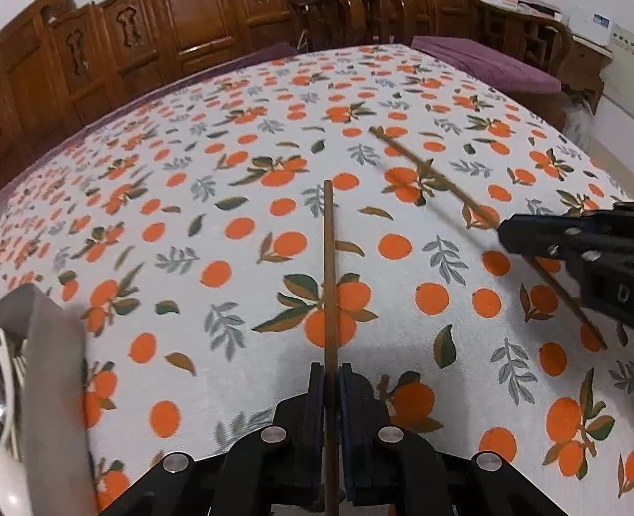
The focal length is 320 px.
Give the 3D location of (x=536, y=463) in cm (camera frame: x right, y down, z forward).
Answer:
(10.9, 9.8, 10.2)

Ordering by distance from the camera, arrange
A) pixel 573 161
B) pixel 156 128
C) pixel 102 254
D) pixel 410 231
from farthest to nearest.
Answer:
pixel 156 128, pixel 573 161, pixel 102 254, pixel 410 231

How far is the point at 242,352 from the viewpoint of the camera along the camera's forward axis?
16.2cm

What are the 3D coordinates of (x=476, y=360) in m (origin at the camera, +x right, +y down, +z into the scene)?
(0.084, 0.052, 0.143)

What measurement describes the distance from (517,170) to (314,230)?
0.197 m

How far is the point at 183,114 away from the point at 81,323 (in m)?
0.323

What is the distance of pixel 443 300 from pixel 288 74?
1.397 feet

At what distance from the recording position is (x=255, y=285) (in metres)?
0.189

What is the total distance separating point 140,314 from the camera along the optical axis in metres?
0.185

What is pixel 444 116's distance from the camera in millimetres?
306

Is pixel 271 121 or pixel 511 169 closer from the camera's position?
pixel 511 169

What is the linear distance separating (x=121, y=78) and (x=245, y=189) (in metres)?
1.085

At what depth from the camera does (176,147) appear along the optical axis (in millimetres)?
322

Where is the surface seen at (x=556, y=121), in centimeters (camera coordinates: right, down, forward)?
(84.3, -52.6, 81.7)

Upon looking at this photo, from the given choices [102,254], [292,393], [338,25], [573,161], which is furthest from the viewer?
[338,25]

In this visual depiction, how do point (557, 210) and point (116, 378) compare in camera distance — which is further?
point (557, 210)

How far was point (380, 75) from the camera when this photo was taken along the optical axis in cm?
40.1

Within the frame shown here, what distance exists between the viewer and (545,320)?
15.1 cm

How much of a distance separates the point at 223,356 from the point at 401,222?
0.141m

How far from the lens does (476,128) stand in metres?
0.290

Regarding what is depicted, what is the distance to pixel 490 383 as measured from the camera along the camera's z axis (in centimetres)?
13.4

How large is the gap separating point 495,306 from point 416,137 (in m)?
0.185

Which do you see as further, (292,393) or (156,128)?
(156,128)
